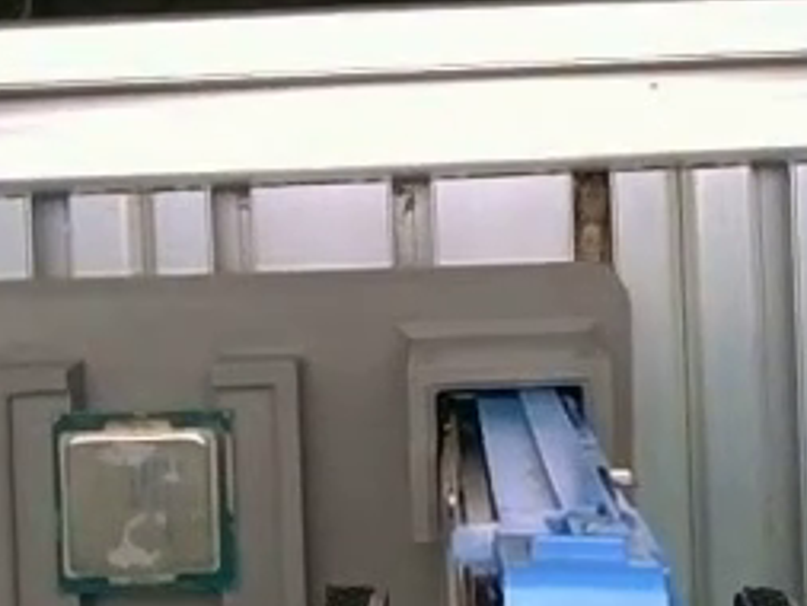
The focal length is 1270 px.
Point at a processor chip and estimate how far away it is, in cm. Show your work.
Pixel: (148, 524)
Edge pixels: (141, 417), (146, 589)
Apparent span = sqrt((146 - 141)^2 + (589 - 417)^2) = 172 px
Real span ≈ 3.6 cm
Distance from the camera = focal length * real span / apparent span = 1270 * 3.6 / 172 = 26.6 cm
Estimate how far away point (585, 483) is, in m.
0.171
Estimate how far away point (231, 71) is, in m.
0.280
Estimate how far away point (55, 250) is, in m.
0.279
